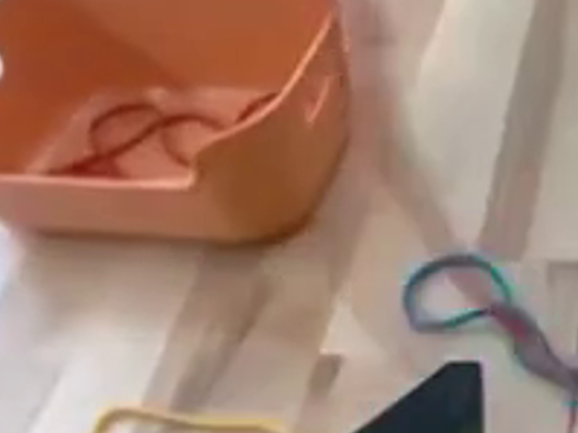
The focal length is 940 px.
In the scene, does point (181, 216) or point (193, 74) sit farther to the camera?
point (193, 74)

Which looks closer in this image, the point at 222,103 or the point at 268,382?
the point at 268,382

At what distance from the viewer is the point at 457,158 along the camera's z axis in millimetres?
366

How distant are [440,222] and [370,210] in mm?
29

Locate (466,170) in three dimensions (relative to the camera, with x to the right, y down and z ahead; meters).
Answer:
(0.068, -0.018, 0.360)

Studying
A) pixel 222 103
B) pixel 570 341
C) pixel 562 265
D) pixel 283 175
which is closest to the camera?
pixel 570 341

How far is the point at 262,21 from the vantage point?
0.399 metres

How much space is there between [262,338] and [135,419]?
0.153ft

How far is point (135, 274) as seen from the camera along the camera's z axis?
372 millimetres

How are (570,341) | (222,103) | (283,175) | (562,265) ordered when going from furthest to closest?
(222,103)
(283,175)
(562,265)
(570,341)

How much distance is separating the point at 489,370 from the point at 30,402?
0.153 meters

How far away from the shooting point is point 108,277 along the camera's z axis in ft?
1.229

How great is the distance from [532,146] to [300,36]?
0.105 meters

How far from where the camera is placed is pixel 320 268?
0.345 metres

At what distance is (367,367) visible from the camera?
306 millimetres

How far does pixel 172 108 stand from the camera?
43.3cm

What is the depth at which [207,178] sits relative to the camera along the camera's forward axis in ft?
1.088

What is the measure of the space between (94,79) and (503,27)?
181 mm

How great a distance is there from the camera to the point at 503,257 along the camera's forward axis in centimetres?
32.2

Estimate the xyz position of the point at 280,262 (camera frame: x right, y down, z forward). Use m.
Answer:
(-0.001, 0.017, 0.353)

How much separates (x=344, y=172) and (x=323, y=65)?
0.049 metres

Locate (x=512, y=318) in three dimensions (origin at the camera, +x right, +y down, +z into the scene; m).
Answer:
(0.073, 0.033, 0.302)
